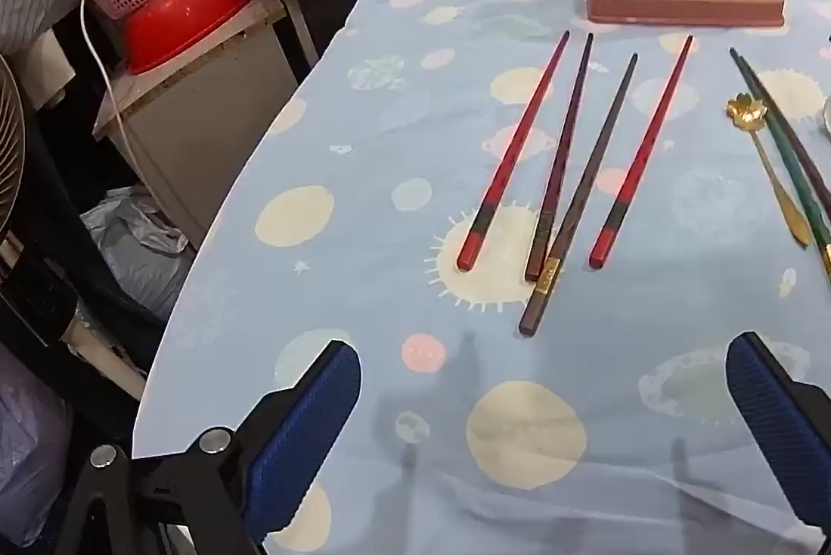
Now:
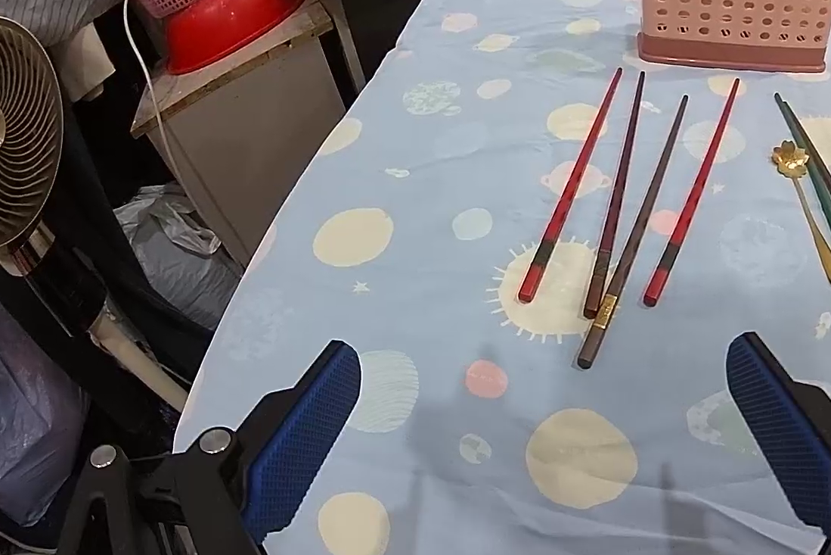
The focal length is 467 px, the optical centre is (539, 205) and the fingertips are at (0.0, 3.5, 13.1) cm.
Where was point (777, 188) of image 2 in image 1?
[734, 142]
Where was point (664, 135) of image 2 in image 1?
[611, 93]
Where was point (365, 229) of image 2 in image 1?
[306, 207]
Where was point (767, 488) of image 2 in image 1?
[732, 463]
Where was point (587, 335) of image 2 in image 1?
[528, 301]
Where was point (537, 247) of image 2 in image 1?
[476, 213]
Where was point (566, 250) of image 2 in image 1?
[507, 215]
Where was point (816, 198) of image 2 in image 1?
[776, 151]
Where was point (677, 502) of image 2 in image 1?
[633, 480]
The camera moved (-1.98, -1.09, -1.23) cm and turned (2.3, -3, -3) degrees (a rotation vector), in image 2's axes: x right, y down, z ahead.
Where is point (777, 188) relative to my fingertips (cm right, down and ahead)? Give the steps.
Match in image 1: (734, 142)
Lens distortion: too large to triangulate
Depth by eye ~ 28.2 cm
Right of the camera ~ 15.8 cm
Down from the camera ~ -1.2 cm
Offset = (right, down, depth) - fingertips = (15.8, -1.2, 28.2) - (0.0, 3.5, 13.1) = (15.8, -4.7, 15.1) cm
Is that point where the fingertips would close? no
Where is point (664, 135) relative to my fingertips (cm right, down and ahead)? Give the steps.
Match in image 1: (611, 93)
Lens distortion: too large to triangulate
Depth by eye ~ 32.9 cm
Right of the camera ~ 9.1 cm
Down from the camera ~ -5.1 cm
Offset = (right, down, depth) - fingertips = (9.1, -5.1, 32.9) - (0.0, 3.5, 13.1) = (9.1, -8.6, 19.8) cm
Is that point where the fingertips would close? no
